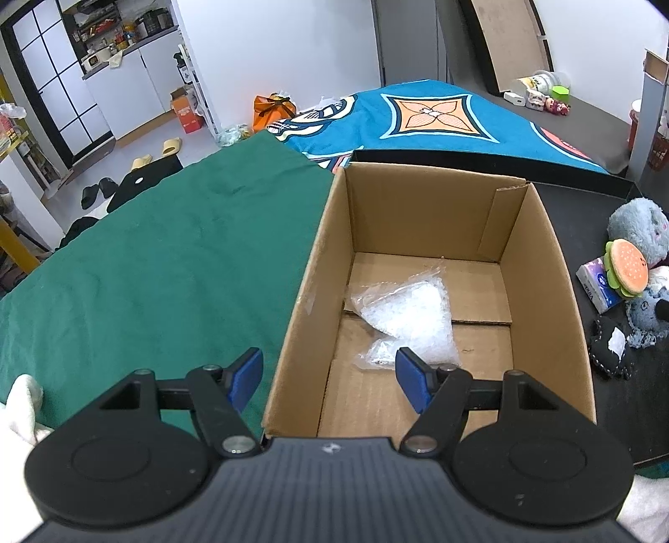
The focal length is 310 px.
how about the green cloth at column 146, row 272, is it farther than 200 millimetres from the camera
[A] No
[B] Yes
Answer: [B]
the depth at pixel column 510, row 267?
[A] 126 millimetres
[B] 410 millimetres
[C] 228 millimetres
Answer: [C]
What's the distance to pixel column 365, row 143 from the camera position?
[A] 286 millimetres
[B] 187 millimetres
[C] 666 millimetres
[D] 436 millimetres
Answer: [D]
